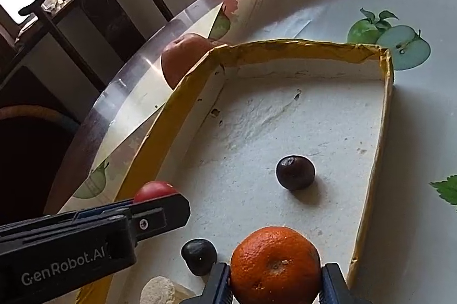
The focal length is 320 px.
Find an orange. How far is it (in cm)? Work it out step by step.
Position in the image: (275, 267)
Edges: (230, 273), (320, 273)
Apparent size = 320 − 230 = 90 px
Real size ≈ 3.3 cm
Distance from the camera = focal length × real size / apparent size = 320 × 3.3 / 90 = 11.7 cm
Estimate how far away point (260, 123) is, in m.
0.293
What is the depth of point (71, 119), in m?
1.062
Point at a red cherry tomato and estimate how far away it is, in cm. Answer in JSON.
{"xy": [156, 189], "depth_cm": 18.0}
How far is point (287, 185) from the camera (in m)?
0.235
